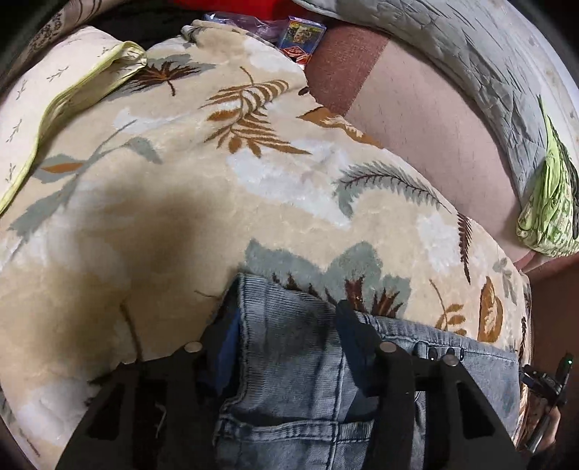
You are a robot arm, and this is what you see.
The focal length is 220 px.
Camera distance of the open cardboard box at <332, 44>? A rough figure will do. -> no open cardboard box visible
